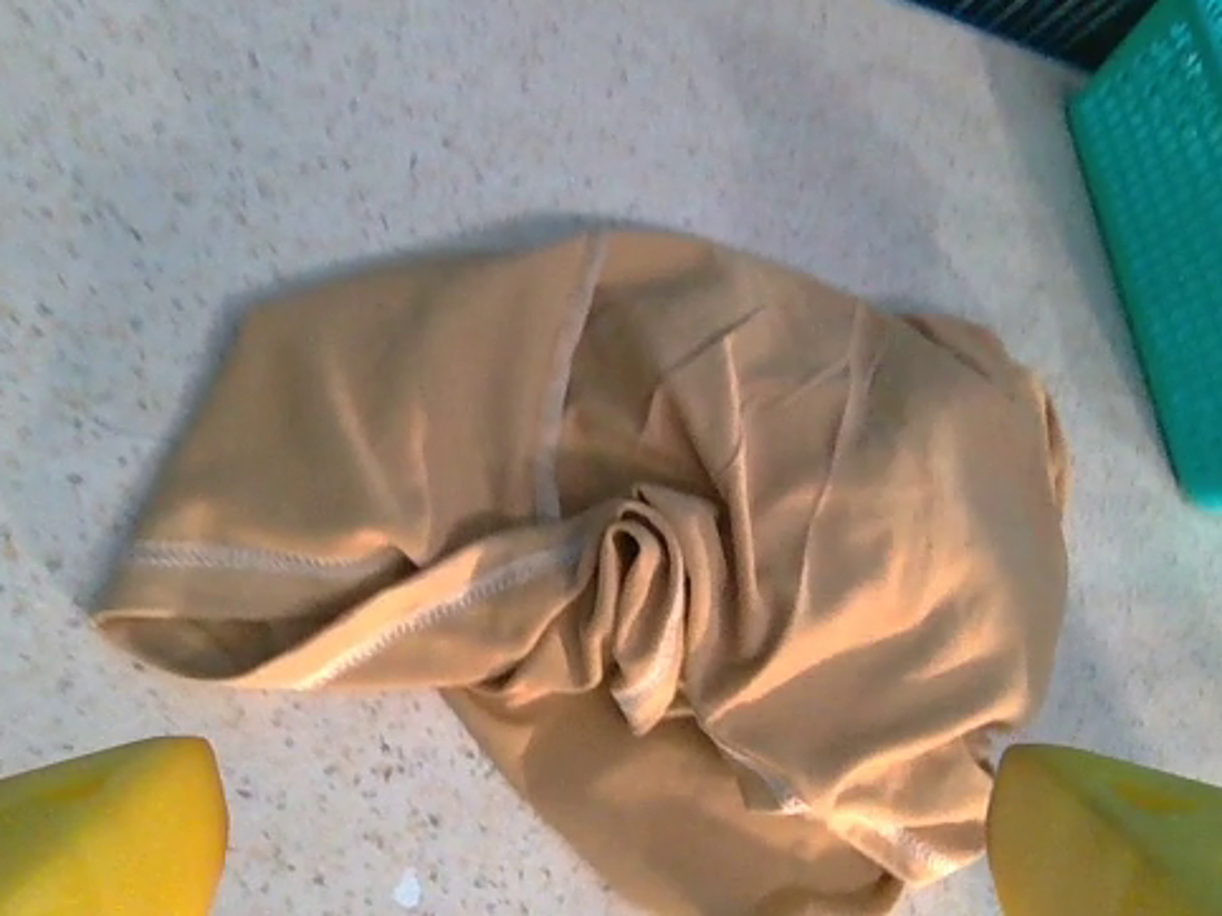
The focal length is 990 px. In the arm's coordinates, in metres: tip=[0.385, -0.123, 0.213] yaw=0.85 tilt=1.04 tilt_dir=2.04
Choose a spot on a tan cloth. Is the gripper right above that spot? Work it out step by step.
Tan cloth: pixel (704, 525)
Spot straight below the gripper: (187, 862)
Gap right in the image ≈ 0.126 m
Gap up in the image ≈ 0.099 m
Image right, in the arm's axes = (cos(yaw), sin(yaw)) = (cos(0.85), sin(0.85)) = (0.660, 0.751)
Image up, in the arm's axes = (-sin(yaw), cos(yaw)) = (-0.751, 0.660)
Move = gap right * image right + gap up * image up = 0.126 * (0.660, 0.751) + 0.099 * (-0.751, 0.660) = (0.009, 0.160) m
New position = tip + move = (0.385, -0.123) + (0.009, 0.160) = (0.394, 0.037) m
Distance to move = sqrt(0.009^2 + 0.160^2) = 0.160 m
Lined up (within 0.02 m)? 0.160 >= 0.02, so no
